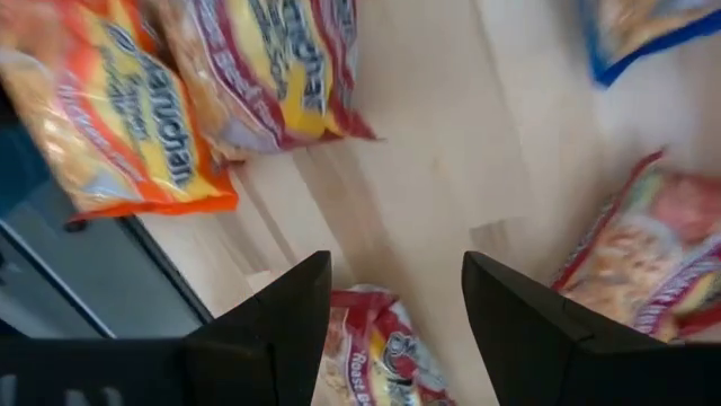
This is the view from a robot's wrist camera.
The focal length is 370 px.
Is the claw hovering to the left of the orange Maruchan noodle packet at <98, 97>?
Nope.
To reach the orange Maruchan noodle packet at <98, 97> in this image, which way should the blue packet at <632, 27> go vertically?
down
How should the gripper move laterally to line up with the blue packet at <632, 27>: to the right or to the left?
right
